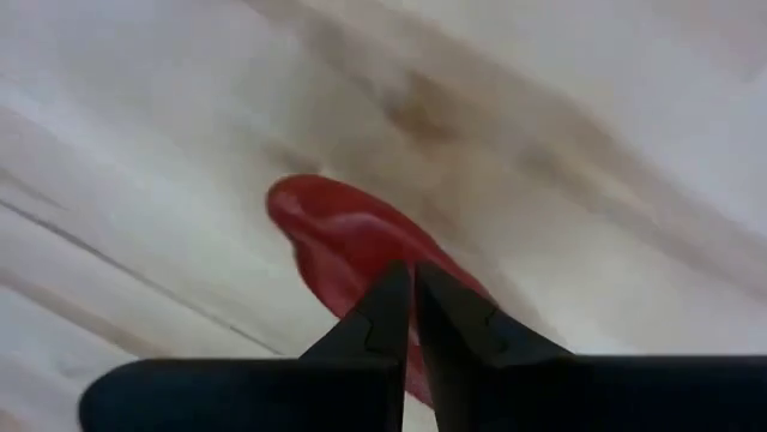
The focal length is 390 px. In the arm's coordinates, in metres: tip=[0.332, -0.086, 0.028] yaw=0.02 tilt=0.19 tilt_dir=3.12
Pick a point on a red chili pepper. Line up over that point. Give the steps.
Red chili pepper: at (348, 232)
Spot straight below the gripper: (426, 239)
Error right in the image: about -0.026 m
Error up in the image: about 0.004 m
Image right, in the arm's axes = (cos(yaw), sin(yaw)) = (cos(0.02), sin(0.02)) = (1.000, 0.020)
Image up, in the arm's axes = (-sin(yaw), cos(yaw)) = (-0.020, 1.000)
Move = error right * image right + error up * image up = -0.026 * (1.000, 0.020) + 0.004 * (-0.020, 1.000) = (-0.026, 0.003) m
Target = tip + move = (0.332, -0.086) + (-0.026, 0.003) = (0.306, -0.083) m
Distance to move = sqrt((-0.026)^2 + 0.003^2) = 0.026 m
Already lined up (within 0.02 m)? 0.026 >= 0.02, so no
